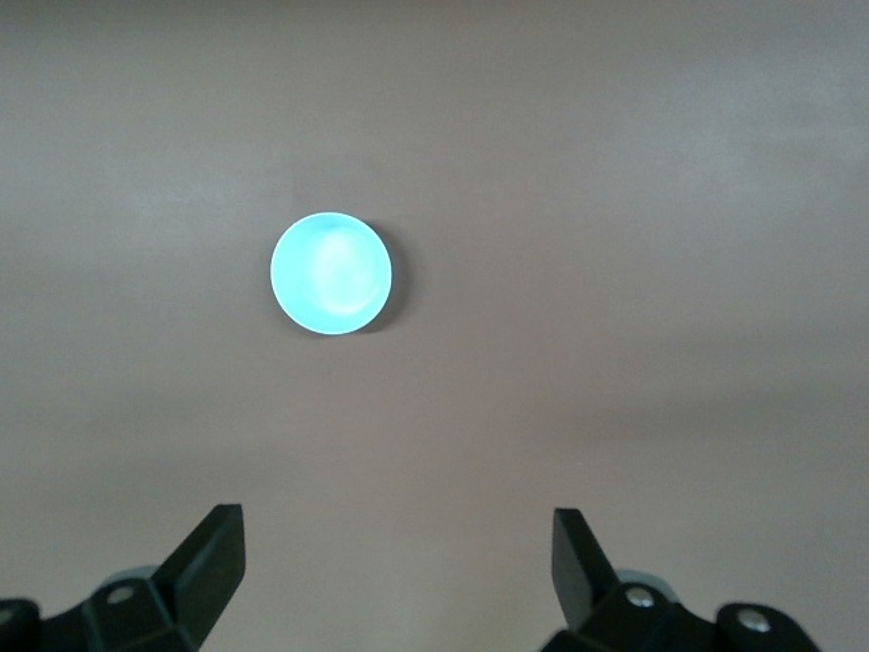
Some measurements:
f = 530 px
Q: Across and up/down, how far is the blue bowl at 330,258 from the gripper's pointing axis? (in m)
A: 0.098 metres to the left, 0.087 metres up
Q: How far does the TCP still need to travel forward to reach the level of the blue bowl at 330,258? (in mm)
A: around 404 millimetres
